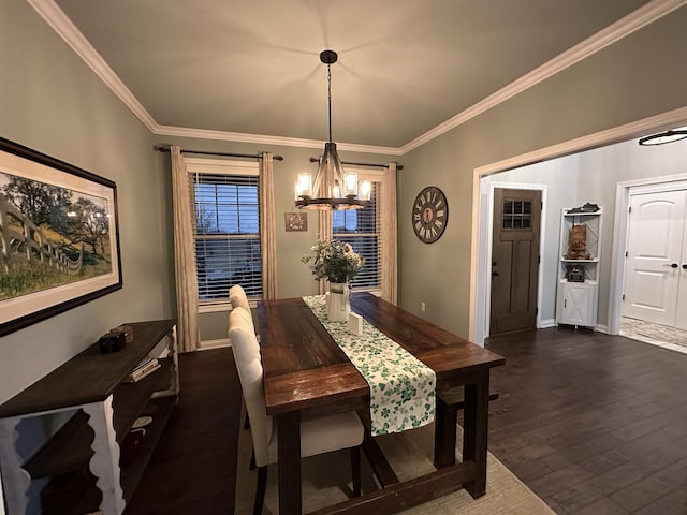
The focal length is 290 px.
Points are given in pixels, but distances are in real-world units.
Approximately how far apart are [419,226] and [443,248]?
59 centimetres

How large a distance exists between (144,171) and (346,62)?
235 centimetres

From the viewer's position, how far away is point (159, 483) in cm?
173

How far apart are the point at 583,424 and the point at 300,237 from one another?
341cm

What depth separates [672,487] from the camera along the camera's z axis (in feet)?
5.41

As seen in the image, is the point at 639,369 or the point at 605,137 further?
the point at 639,369

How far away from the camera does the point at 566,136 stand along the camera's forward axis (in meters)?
2.19

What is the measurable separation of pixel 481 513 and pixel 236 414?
5.99 feet

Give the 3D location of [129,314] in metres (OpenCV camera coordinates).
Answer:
(-1.88, 0.50, 2.53)

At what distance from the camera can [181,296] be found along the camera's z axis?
3.49m

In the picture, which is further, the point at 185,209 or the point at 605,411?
the point at 185,209

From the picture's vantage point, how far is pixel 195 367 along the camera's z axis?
321cm

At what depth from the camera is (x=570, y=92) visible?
2143mm

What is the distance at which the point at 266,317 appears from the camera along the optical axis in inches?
93.7

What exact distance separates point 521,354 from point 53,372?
13.6 ft

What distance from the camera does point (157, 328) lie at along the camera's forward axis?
2287mm

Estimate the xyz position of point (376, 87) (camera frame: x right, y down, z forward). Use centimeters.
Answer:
(29, -151, 257)

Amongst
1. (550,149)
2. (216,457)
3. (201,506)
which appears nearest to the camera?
(201,506)

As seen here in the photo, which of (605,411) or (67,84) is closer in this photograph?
(67,84)

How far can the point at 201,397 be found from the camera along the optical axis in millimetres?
2627

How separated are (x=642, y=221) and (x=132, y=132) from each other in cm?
692

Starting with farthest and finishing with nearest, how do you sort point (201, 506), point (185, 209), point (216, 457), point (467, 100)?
point (185, 209) > point (467, 100) > point (216, 457) > point (201, 506)

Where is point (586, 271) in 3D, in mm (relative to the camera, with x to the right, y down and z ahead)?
(3685, 220, 4383)
